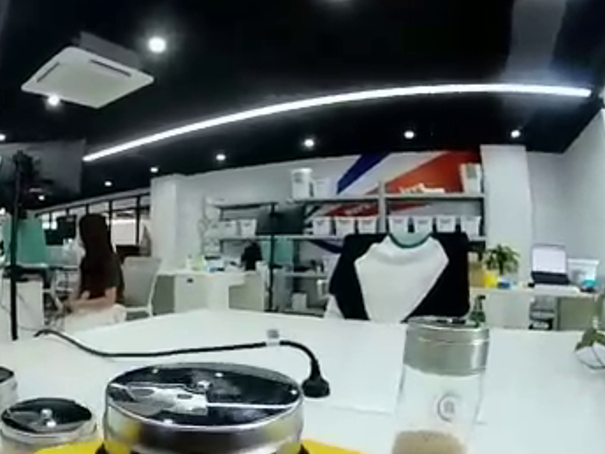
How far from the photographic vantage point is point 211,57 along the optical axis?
3.34m

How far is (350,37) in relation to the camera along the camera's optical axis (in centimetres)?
317.5

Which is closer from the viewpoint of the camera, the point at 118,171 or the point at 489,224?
the point at 489,224

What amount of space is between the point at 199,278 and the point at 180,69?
7.099 feet

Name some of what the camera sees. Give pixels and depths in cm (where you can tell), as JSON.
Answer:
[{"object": "black cable", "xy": [206, 347]}, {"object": "metal cap", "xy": [204, 428], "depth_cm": 7.0}, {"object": "taller jar", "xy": [433, 412], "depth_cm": 18.3}]

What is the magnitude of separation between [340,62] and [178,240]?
144.78 inches

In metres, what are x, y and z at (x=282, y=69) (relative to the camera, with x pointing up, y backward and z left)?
(1.678, -3.728, 0.131)

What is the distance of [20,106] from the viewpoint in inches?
128.22

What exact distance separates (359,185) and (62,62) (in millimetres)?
4233

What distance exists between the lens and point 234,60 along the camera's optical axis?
11.364ft

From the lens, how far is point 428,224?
4.70 metres

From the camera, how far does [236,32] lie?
299.5 cm

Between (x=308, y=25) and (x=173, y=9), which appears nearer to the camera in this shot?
(x=173, y=9)

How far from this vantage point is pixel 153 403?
78 mm

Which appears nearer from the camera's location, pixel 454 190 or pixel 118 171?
pixel 454 190

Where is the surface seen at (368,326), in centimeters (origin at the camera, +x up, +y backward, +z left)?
(-23.9, -89.6, -17.1)

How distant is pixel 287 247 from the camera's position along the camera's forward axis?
406.6 cm

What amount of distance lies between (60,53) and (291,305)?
4.18m
